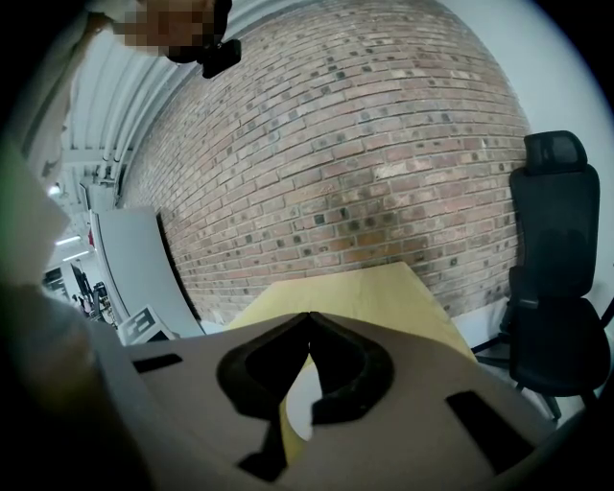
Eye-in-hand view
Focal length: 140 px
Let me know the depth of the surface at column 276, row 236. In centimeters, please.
66.3
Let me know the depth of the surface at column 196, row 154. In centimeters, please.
69.5
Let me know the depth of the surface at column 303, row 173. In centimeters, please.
55.9
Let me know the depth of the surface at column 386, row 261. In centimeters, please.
54.9
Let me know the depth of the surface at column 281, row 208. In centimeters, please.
62.3
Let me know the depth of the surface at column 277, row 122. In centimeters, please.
53.0
